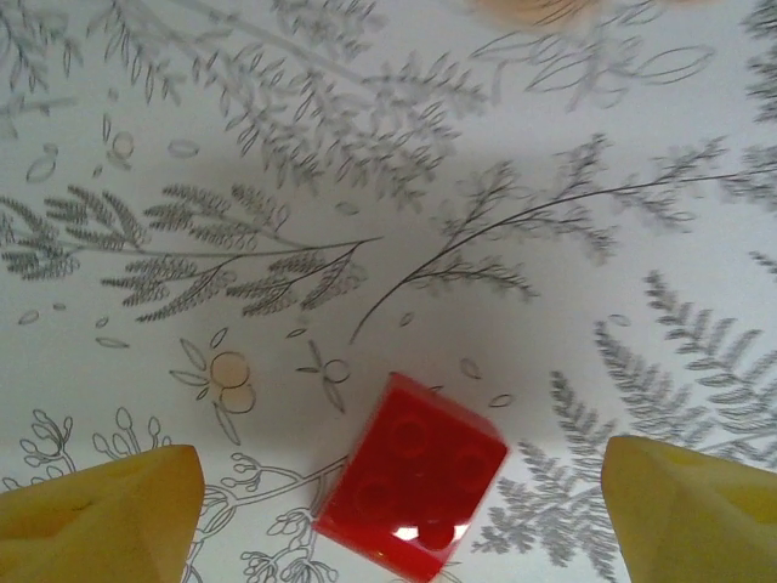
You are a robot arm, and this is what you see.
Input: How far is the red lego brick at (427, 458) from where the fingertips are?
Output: About 1.7cm.
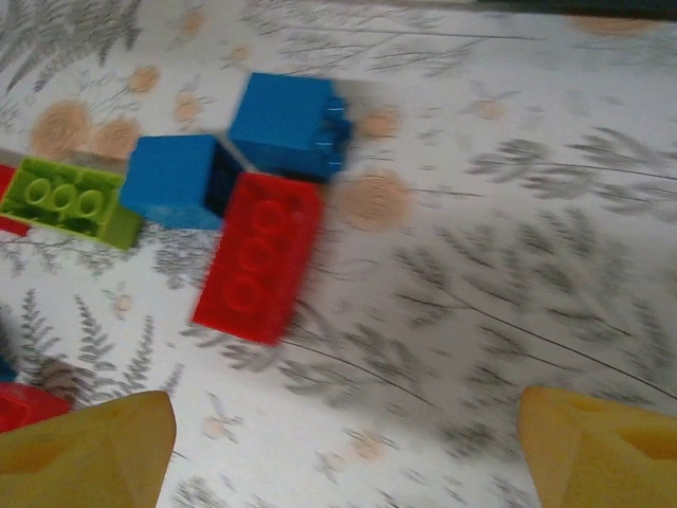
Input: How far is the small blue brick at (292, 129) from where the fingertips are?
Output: About 11.0cm.
